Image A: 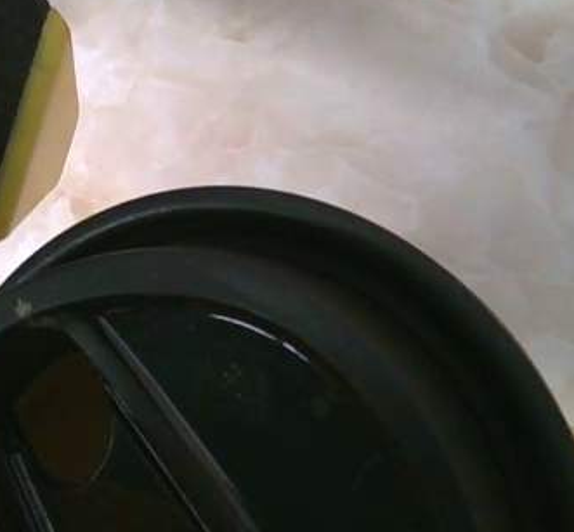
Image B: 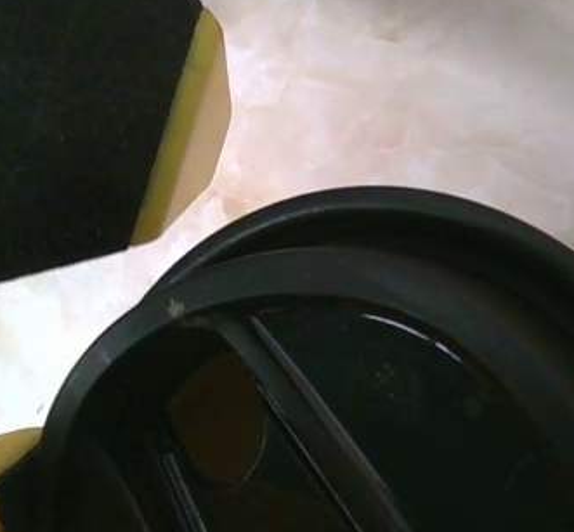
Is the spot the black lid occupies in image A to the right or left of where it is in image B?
left
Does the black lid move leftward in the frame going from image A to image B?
no
